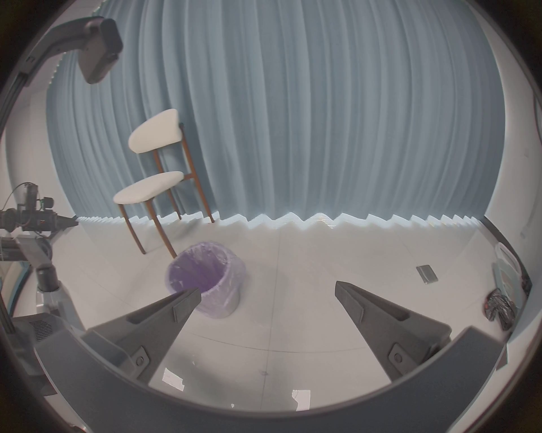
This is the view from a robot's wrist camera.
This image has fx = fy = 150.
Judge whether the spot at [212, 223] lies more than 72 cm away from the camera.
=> Yes
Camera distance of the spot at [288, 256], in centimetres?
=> I'd estimate 74.9 cm.
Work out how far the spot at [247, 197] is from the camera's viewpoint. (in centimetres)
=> 90.0 cm or so.
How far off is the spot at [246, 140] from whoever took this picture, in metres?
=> Estimated at 0.749 m.
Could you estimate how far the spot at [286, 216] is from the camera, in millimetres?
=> The camera is 1031 mm from the spot at [286, 216].
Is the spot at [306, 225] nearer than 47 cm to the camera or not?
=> No
